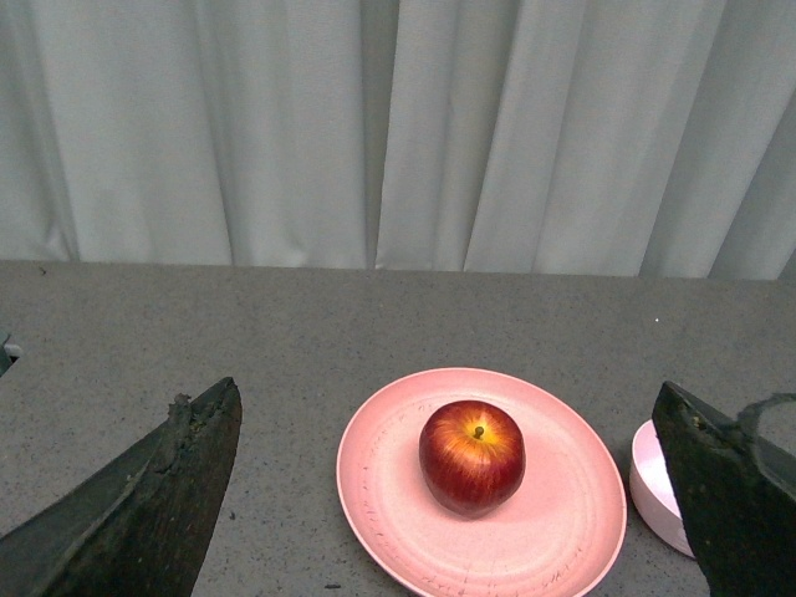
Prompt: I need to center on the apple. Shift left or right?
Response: Right.

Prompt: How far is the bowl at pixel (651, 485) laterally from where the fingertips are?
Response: Right by 20.0 centimetres.

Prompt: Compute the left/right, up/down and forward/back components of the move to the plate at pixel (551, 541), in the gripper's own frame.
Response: Right by 10.5 centimetres, down by 26.9 centimetres and forward by 15.1 centimetres.

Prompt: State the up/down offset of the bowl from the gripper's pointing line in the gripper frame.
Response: Down by 26.5 centimetres.

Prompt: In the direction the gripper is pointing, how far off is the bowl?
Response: 19.8 centimetres.

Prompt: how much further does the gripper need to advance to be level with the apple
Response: 18.2 centimetres.

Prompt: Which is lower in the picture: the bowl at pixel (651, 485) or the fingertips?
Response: The bowl at pixel (651, 485).

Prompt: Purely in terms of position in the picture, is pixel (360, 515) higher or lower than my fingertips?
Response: Lower.

